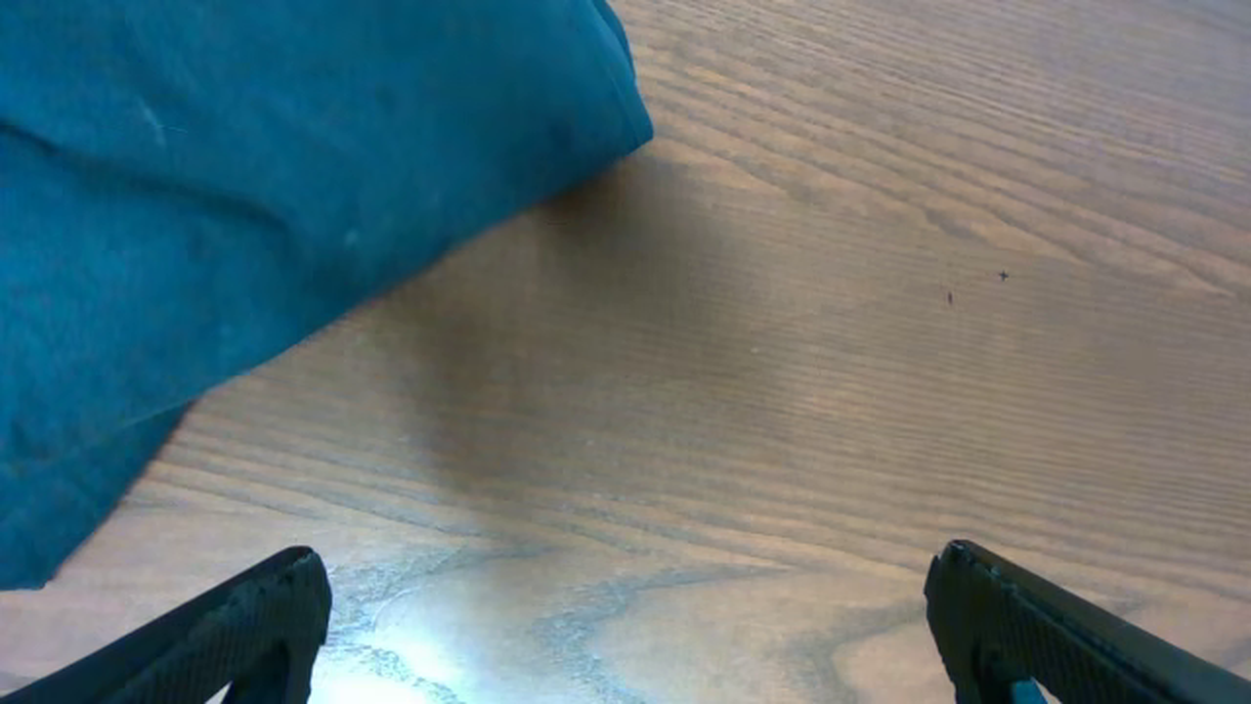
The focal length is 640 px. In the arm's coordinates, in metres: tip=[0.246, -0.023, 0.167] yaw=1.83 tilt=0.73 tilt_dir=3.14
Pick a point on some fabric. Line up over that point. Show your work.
Fabric: pixel (266, 147)
Going straight down, the gripper lands at: (529, 533)
Error right in the image ≈ -0.095 m
Error up in the image ≈ 0.121 m
Image right, in the arm's axes = (cos(yaw), sin(yaw)) = (cos(1.83), sin(1.83)) = (-0.256, 0.967)
Image up, in the arm's axes = (-sin(yaw), cos(yaw)) = (-0.967, -0.256)
Move = error right · image right + error up · image up = -0.095 · (-0.256, 0.967) + 0.121 · (-0.967, -0.256) = (-0.093, -0.123) m
Goal = tip + move = (0.246, -0.023) + (-0.093, -0.123) = (0.153, -0.146) m
Distance to move = √((-0.093)² + (-0.123)²) = 0.154 m
Already lined up (within 0.02 m)? 0.154 ≥ 0.02, so no
